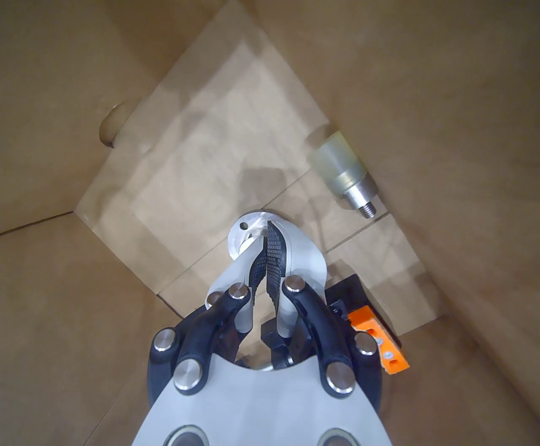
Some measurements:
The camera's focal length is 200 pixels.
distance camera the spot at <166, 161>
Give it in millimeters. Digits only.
160
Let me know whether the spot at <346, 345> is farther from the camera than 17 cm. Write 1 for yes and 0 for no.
0
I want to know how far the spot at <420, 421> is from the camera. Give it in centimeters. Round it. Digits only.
14
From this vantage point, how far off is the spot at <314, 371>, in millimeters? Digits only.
70
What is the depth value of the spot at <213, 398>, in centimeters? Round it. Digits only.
7
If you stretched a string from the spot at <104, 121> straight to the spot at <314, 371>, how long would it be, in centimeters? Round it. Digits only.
18
